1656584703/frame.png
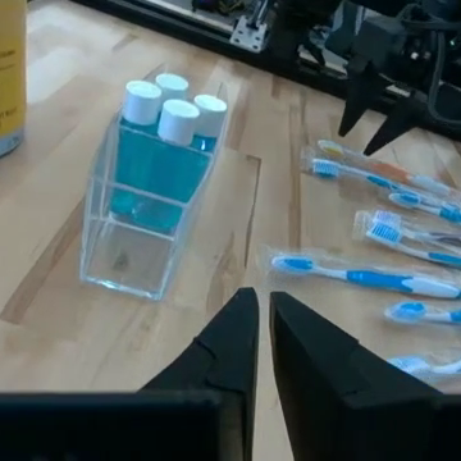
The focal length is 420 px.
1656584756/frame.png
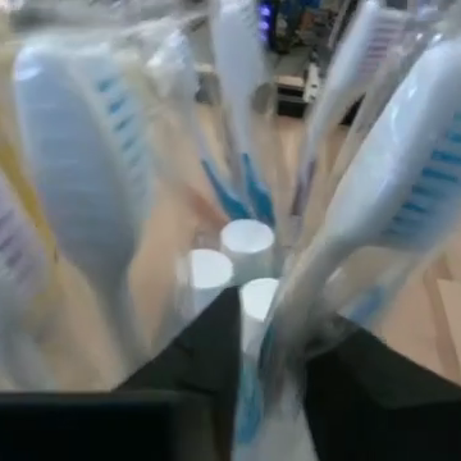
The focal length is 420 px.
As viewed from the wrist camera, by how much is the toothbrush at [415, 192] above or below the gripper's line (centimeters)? Up by 3.8 cm.
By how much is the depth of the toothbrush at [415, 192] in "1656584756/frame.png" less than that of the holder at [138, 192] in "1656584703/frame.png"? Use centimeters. 20.8 cm.
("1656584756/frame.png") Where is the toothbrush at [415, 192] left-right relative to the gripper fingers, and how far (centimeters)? Right by 2.1 cm.
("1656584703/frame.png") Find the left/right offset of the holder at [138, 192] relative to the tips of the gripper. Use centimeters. Left by 6.9 cm.
